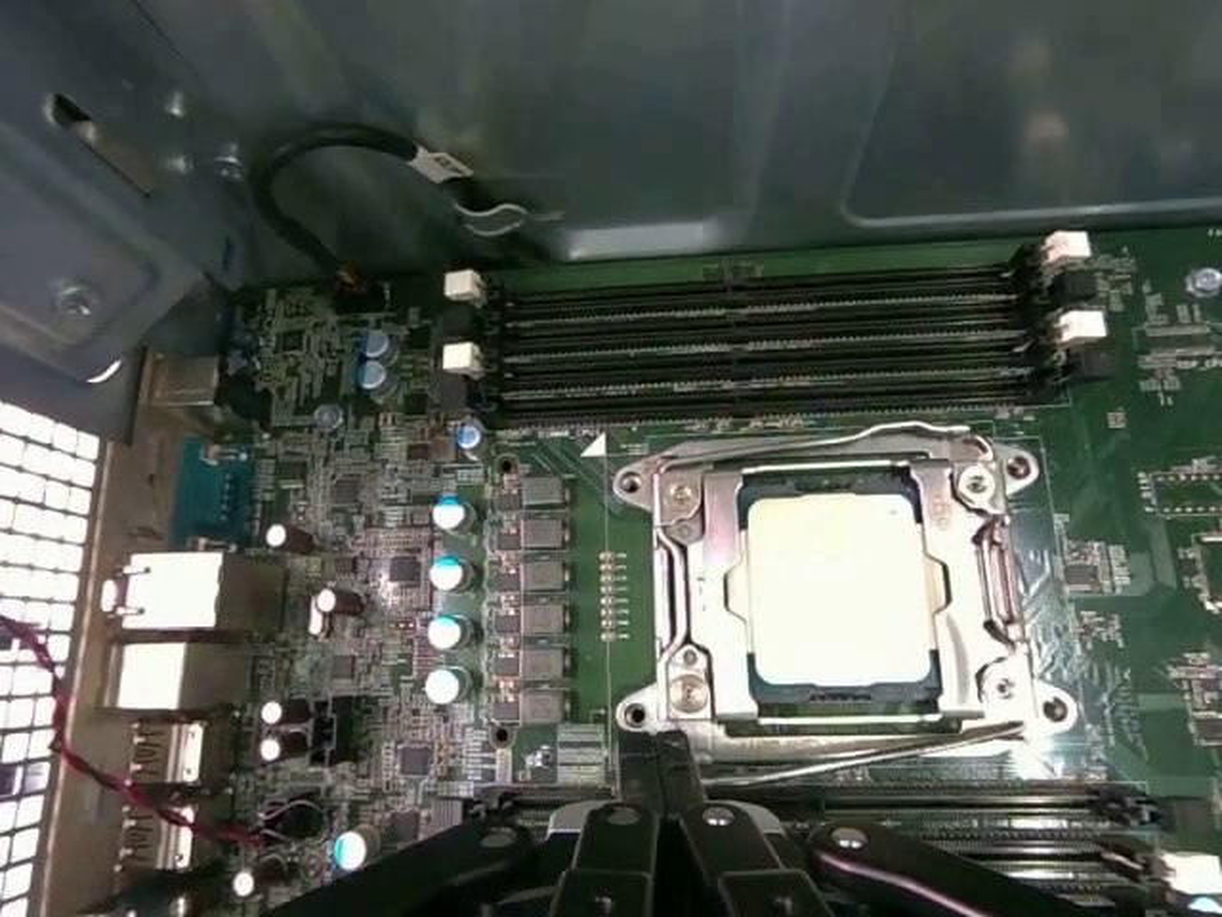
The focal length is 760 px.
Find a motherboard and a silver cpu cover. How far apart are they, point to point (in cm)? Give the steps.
Motherboard: at (579, 505), depth ≈ 19.1 cm
Silver cpu cover: at (837, 610), depth ≈ 17.1 cm
Offset across the image ≈ 6.4 cm
Depth offset = 19.1 - 17.1 = 2.0 cm
Distance = √(offset across the image² + depth offset²) = √(6.4² + 2.0²) = 6.7 cm
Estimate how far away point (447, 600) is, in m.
0.19
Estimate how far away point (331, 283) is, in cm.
21.3
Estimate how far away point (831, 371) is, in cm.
19.2
